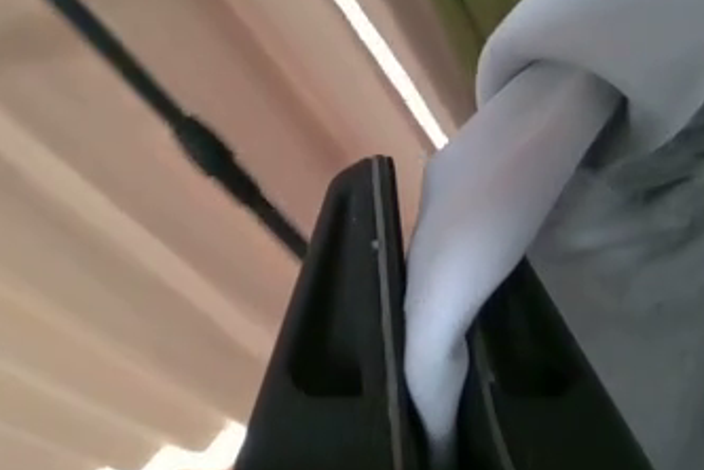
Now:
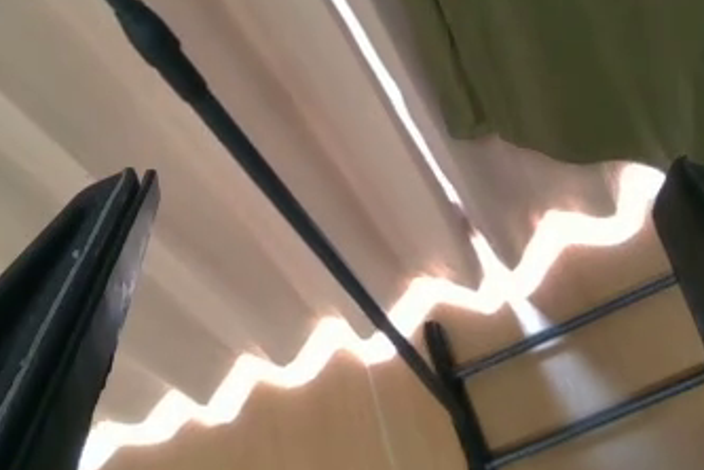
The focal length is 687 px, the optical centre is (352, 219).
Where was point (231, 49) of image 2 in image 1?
[286, 120]
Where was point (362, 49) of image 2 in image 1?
[417, 118]
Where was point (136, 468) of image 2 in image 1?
out of view
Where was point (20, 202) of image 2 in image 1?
[84, 256]
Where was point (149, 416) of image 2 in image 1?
[205, 442]
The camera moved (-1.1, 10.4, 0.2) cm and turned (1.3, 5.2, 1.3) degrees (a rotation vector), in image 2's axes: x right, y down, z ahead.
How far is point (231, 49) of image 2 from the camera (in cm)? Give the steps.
In image 1: (286, 120)
Lens distortion: small
Corrected for the turn = (286, 120) rotated by (-1.3, -5.2, -1.3) degrees = (221, 137)
Disparity in y = 137 - 49 = 88 px
Pixels from centre = 137 - 219 = -82 px
Depth = (focal length * move down - pixels from centre * move ahead) / disparity = (687 * 10.4 - (-82) * 0.2) / 88 = (7144.8 - (-16.4)) / 88 = 7161.2 / 88 = 81.4 cm
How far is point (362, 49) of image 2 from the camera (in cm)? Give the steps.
In image 1: (417, 118)
Lens distortion: small
Corrected for the turn = (417, 118) rotated by (-1.3, -5.2, -1.3) degrees = (352, 134)
Disparity in y = 134 - 49 = 85 px
Pixels from centre = 134 - 219 = -85 px
Depth = (focal length * move down - pixels from centre * move ahead) / disparity = (687 * 10.4 - (-85) * 0.2) / 85 = (7144.8 - (-17)) / 85 = 7161.8 / 85 = 84.3 cm
